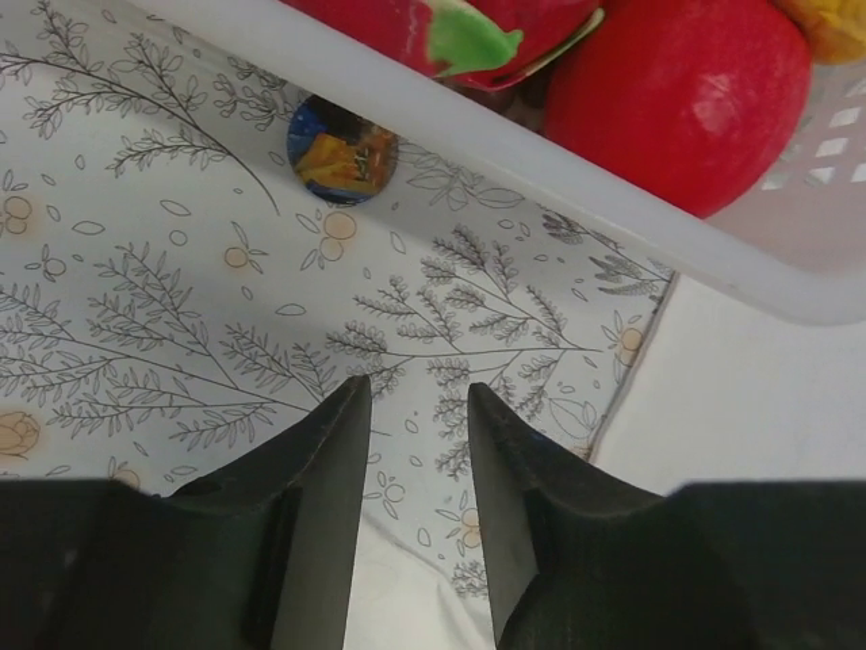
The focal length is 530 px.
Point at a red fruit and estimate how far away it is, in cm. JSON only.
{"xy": [678, 81], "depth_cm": 14.4}
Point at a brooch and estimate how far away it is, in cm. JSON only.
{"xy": [341, 149], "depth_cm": 20.5}
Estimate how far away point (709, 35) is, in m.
0.142
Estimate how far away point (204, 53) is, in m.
0.200
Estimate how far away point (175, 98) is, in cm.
19.9
